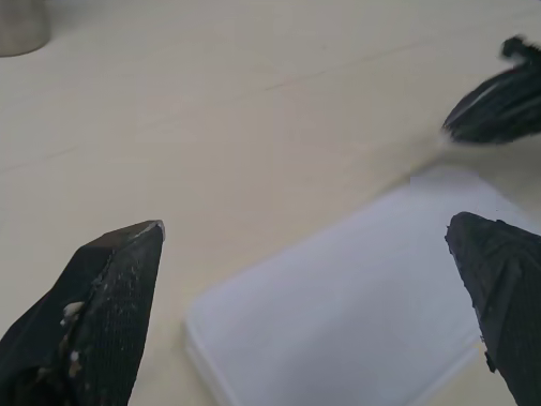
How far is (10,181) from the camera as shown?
0.255 metres

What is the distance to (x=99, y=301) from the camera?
67mm

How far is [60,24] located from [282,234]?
0.313m

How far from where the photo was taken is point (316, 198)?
274mm

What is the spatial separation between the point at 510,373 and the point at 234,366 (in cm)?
13.0

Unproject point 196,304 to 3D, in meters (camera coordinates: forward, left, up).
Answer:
(0.203, 0.035, -0.049)

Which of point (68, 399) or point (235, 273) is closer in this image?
point (68, 399)

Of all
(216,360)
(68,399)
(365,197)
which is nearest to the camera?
(68,399)

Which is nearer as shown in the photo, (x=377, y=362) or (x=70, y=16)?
(x=377, y=362)

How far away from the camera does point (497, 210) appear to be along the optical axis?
27.7 cm

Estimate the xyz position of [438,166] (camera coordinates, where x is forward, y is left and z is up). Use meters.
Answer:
(0.303, -0.122, 0.026)

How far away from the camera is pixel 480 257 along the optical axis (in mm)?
88

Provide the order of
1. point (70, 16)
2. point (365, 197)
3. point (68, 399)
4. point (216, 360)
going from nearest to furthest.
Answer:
1. point (68, 399)
2. point (216, 360)
3. point (365, 197)
4. point (70, 16)

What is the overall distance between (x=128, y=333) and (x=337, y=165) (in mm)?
237

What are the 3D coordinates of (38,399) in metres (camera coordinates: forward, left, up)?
(0.057, 0.031, -0.027)

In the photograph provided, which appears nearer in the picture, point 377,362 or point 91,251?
point 91,251

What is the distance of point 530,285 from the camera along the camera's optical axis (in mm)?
72

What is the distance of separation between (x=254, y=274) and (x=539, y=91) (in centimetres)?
17.9

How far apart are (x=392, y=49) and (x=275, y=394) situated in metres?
0.370

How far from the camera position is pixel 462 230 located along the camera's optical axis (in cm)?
9.6

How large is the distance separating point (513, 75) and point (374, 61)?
0.201 meters

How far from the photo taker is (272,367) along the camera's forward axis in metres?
0.186

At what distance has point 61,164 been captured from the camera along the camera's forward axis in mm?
270
